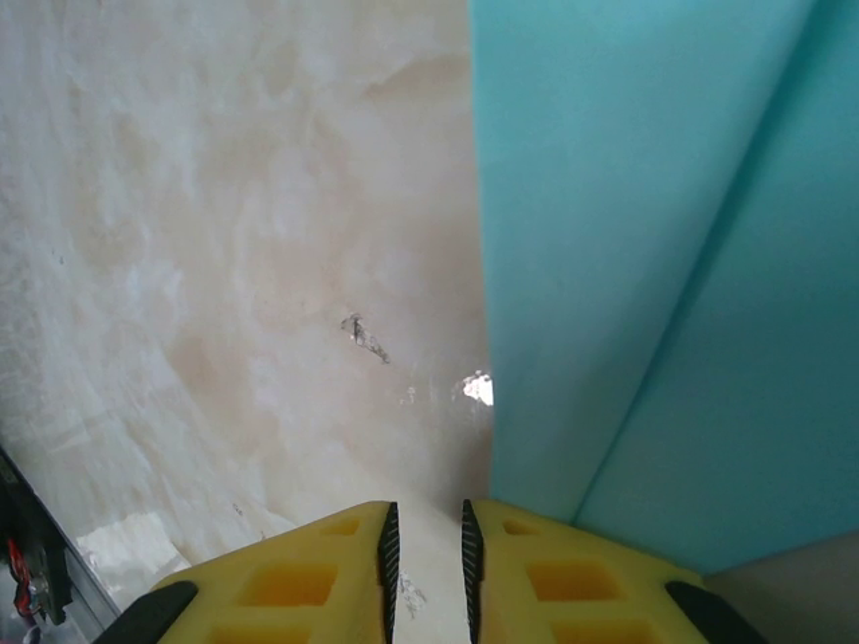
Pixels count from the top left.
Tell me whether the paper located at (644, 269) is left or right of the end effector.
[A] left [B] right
B

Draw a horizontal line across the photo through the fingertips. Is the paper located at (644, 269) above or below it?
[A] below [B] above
B

